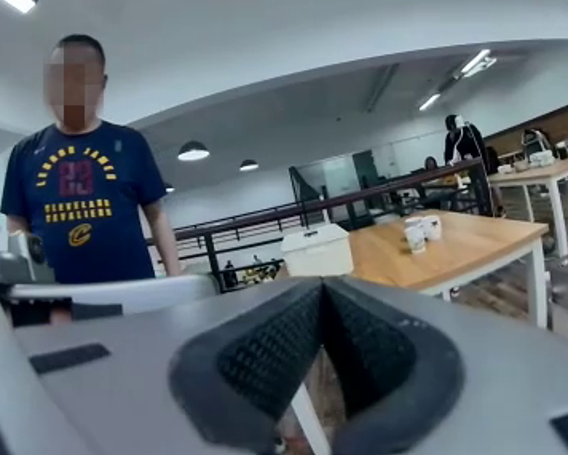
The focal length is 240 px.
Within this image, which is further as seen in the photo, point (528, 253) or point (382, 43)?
point (382, 43)

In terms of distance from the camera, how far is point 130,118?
6.885 ft

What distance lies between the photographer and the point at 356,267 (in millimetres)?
900

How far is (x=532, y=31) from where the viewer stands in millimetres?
1194

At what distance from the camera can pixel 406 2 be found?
58.27 inches

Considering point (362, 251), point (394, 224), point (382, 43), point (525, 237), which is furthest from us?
point (382, 43)

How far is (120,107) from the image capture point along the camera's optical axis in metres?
2.110

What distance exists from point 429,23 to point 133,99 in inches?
123.46

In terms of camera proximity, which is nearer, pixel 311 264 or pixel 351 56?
pixel 311 264

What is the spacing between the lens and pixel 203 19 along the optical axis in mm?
1821

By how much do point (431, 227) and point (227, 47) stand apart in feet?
7.424

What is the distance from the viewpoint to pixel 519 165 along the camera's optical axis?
160.7 centimetres

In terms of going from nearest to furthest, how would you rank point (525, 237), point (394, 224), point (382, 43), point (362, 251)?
point (525, 237), point (362, 251), point (394, 224), point (382, 43)

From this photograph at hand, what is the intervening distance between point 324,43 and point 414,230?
6.110ft

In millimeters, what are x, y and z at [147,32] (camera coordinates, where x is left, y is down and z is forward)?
(1611, -1969, 1933)

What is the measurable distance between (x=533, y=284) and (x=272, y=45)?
2.433 metres

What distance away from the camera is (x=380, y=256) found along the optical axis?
0.938m

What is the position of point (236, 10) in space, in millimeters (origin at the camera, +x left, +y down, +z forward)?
(568, -2076, 1754)

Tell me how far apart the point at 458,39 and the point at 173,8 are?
307.0 centimetres

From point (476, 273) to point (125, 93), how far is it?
10.153 feet

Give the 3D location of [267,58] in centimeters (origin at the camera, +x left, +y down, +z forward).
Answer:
(20.0, -147.8, 179.3)

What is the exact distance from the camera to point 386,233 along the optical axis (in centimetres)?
124.0
